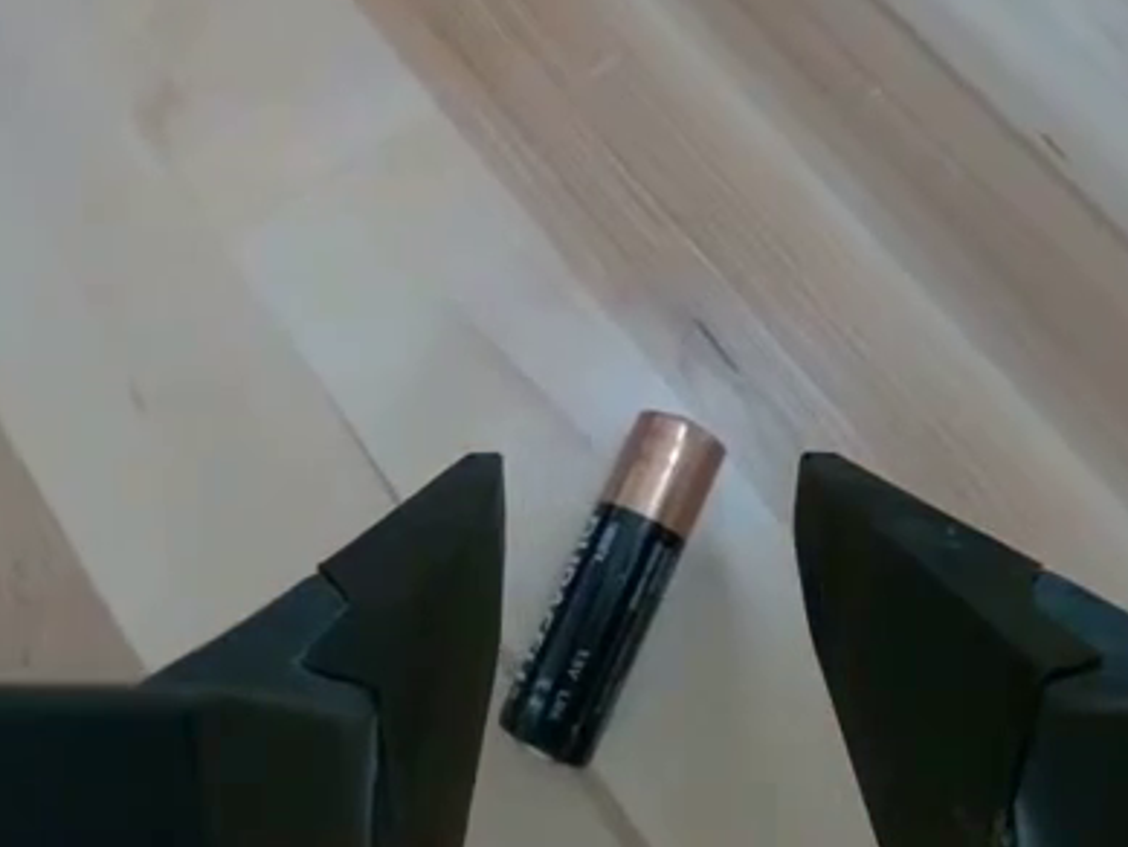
> What would you say the width of the copper-topped black battery near 604,590 is? Answer in centimeters. Return JSON.
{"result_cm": 1.4}
> So how long's the copper-topped black battery near 604,590? Answer in centimeters. Return JSON.
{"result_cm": 5.0}
